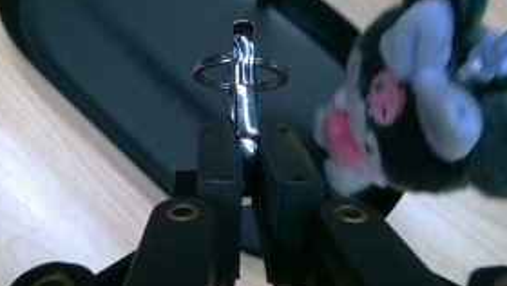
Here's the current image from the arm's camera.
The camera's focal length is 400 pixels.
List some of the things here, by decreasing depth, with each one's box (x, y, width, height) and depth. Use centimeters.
1. round metal object: [335, 206, 33, 17], 9.0 cm
2. round metal object: [167, 205, 34, 18], 9.0 cm

